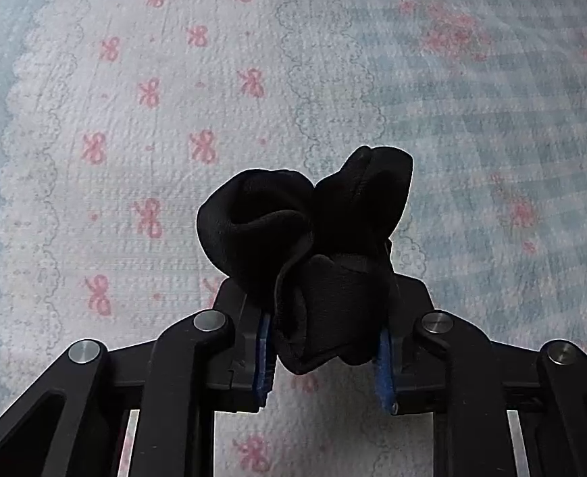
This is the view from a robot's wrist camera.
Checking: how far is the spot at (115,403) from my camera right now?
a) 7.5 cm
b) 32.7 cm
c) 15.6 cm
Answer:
a
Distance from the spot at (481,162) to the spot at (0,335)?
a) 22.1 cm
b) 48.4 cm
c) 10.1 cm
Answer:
a
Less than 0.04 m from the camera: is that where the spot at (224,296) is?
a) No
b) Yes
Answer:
a
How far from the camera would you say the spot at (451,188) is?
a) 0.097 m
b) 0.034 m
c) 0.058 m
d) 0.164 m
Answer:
d
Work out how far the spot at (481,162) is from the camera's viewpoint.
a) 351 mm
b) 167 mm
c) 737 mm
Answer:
b
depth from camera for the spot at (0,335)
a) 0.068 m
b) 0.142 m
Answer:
b
